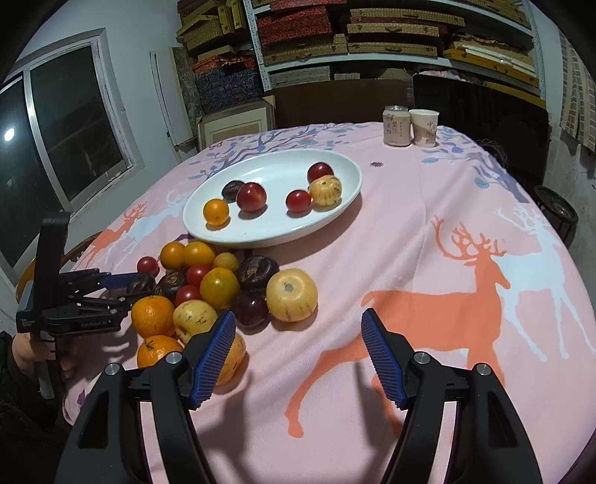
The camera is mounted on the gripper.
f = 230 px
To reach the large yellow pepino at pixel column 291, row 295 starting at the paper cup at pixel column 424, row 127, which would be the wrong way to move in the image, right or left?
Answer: right
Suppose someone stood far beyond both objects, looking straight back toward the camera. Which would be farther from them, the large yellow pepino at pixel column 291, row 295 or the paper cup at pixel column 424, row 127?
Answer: the large yellow pepino
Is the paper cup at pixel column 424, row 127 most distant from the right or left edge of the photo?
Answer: left
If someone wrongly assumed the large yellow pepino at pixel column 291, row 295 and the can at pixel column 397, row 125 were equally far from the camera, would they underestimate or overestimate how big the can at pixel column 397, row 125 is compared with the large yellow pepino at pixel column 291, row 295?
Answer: underestimate
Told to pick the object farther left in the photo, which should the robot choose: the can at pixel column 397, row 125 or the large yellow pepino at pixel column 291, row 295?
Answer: the large yellow pepino
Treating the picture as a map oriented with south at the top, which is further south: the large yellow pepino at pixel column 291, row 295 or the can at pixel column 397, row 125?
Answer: the can
